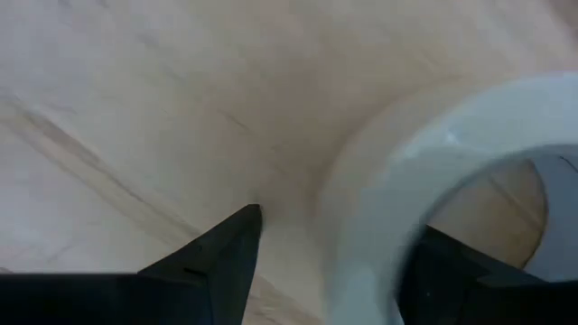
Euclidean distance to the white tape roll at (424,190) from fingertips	43 mm
